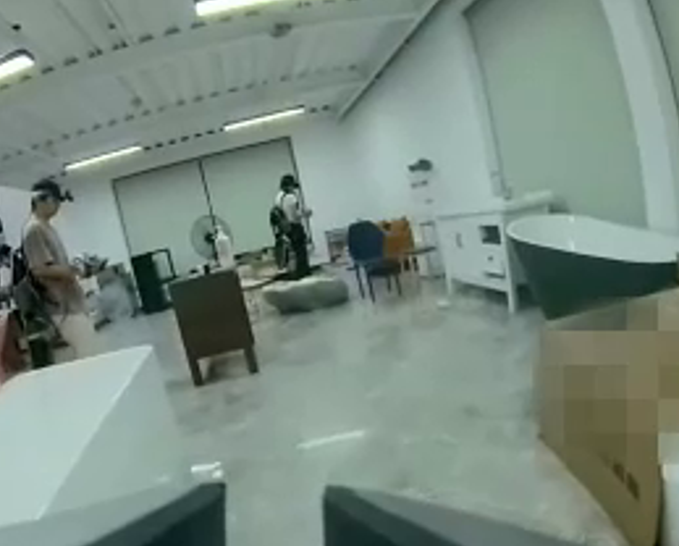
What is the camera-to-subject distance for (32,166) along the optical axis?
4297mm

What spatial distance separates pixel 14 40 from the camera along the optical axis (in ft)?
7.084

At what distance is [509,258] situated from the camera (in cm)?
286.6

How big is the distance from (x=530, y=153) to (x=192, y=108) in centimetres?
396.0

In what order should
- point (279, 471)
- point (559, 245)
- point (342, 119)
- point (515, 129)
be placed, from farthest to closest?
point (342, 119) > point (515, 129) > point (559, 245) > point (279, 471)

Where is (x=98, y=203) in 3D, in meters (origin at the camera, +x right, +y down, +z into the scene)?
(-3.144, -0.968, 4.609)

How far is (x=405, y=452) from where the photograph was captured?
4.856ft

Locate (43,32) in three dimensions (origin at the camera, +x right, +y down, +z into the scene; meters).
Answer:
(-2.146, -1.882, 2.248)

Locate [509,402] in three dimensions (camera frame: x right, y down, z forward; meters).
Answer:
(0.777, 0.569, 1.696)

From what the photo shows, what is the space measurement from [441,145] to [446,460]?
3621 millimetres

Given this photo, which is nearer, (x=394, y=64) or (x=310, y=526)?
(x=310, y=526)

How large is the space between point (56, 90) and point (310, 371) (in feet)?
10.855

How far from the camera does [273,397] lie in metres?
2.196

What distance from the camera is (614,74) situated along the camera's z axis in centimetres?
222.2

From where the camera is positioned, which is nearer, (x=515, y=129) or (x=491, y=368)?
(x=491, y=368)

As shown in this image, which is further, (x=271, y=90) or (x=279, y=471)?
(x=271, y=90)

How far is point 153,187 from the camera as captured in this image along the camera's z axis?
15.580ft

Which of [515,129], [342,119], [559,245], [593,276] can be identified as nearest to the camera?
[593,276]

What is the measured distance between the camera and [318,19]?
3.255 metres

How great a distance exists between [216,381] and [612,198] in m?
3.023

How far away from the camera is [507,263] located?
2.867 metres

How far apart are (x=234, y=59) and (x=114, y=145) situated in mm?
2012

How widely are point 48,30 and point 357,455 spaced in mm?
3485
